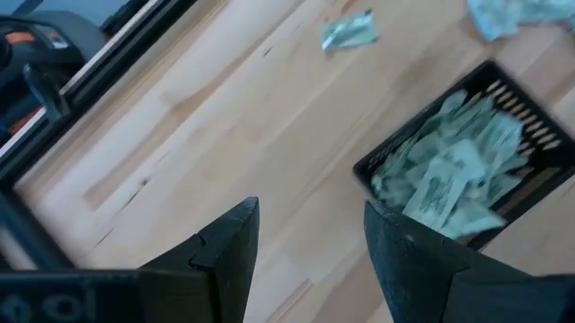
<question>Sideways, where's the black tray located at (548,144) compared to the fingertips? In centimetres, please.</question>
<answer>21.0 cm right</answer>
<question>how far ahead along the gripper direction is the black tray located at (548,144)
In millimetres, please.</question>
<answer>141 mm</answer>
